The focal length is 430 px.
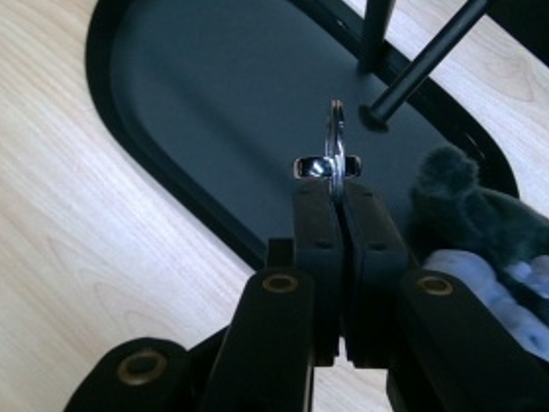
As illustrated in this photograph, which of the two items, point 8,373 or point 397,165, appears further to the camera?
point 8,373

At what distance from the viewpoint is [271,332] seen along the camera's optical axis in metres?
0.06

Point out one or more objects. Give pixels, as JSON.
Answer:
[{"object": "metal key ring", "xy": [336, 144]}, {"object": "peg", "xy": [430, 59]}]

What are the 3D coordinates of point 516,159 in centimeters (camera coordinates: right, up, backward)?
(15.6, 3.0, -26.5)

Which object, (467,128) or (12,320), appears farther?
(12,320)

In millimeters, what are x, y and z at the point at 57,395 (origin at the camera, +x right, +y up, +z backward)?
(-153, -134, -309)

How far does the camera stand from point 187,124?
29.0 cm

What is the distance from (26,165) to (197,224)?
0.13 metres

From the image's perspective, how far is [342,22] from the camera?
0.27 m

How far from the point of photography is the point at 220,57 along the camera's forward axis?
285mm

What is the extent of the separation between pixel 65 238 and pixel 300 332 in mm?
285

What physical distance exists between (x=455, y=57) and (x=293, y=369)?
10.58 inches

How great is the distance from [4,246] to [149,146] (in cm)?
12.9

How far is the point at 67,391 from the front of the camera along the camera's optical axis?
308mm

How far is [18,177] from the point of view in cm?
30.8

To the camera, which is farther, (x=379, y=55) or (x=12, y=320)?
(x=12, y=320)

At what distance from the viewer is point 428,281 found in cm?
7.5

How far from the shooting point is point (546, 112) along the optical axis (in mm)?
262
